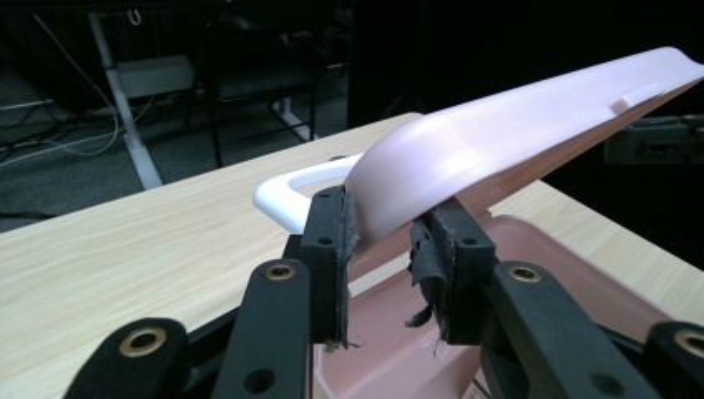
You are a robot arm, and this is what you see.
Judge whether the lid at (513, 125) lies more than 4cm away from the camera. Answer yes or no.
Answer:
yes
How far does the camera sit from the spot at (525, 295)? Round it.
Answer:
about 6cm
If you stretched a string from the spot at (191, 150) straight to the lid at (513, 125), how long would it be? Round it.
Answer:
about 178cm
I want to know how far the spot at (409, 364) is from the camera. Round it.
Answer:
about 33cm
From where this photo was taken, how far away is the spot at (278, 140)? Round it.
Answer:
about 181cm
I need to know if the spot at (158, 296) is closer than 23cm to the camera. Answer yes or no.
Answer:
no
